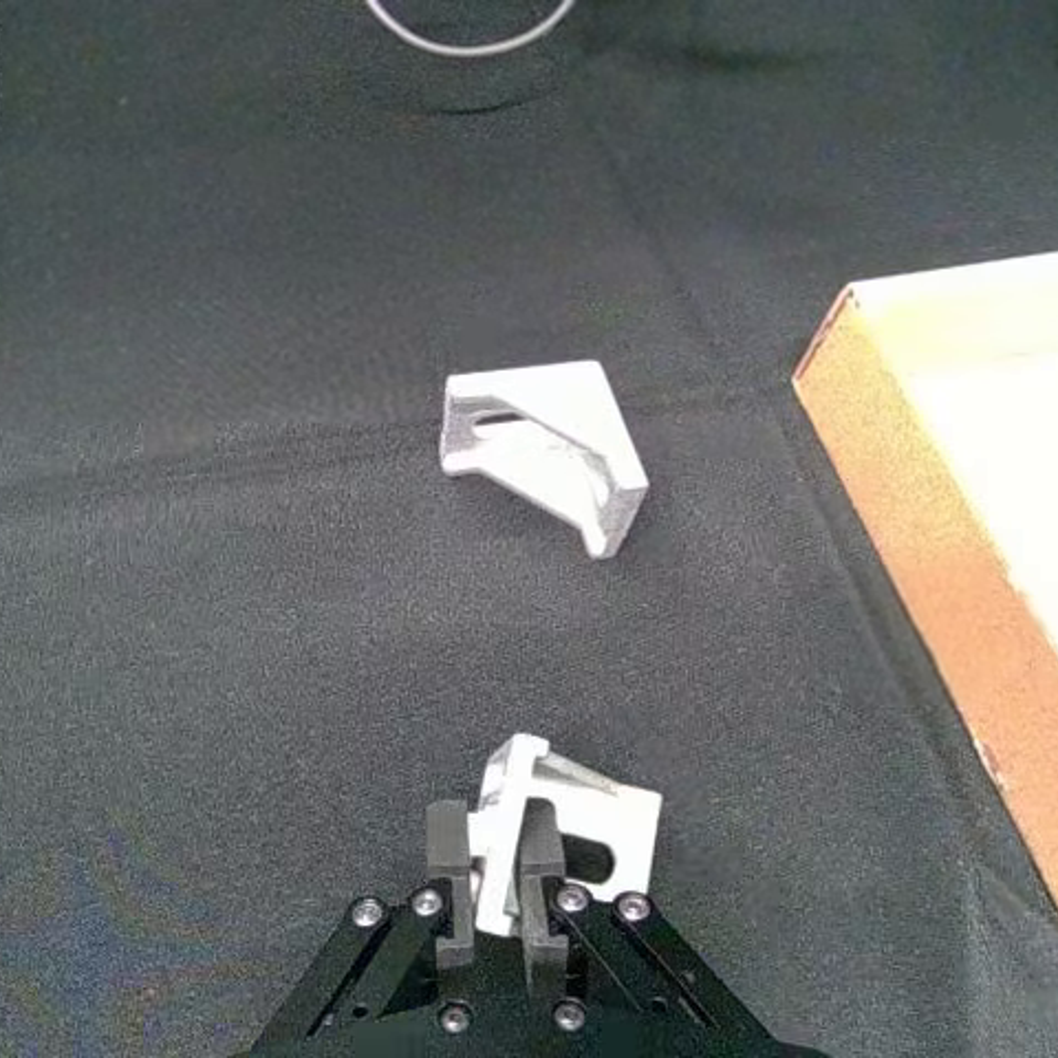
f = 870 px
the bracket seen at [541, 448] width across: 5 cm
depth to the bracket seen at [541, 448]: 23 cm
